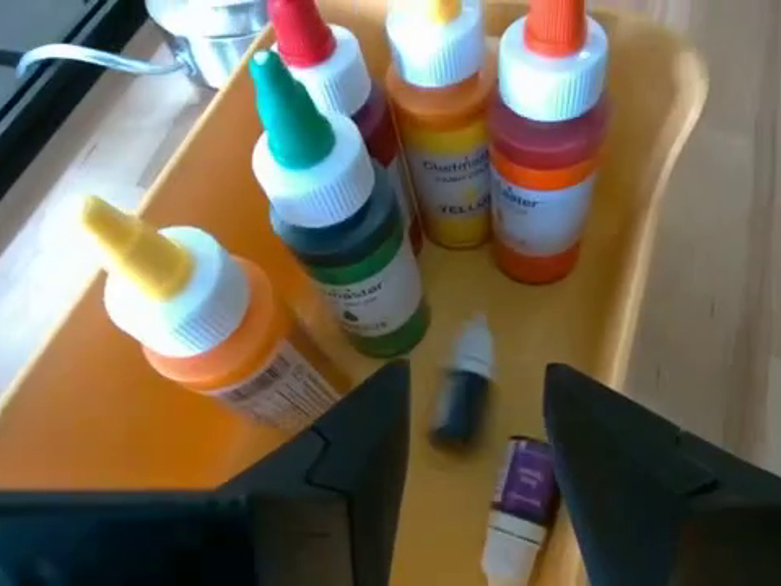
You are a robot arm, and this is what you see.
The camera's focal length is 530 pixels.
Would panning the wrist camera slightly left bring the yellow-capped orange bottle at <192, 300> nearer the image centre? Format: JSON
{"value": "yes"}
Looking through the back of a transparency of this image, is the red-capped bottle at <318, 48> on the left or right of the yellow-capped orange bottle at <192, 300>? Format: JSON
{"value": "left"}
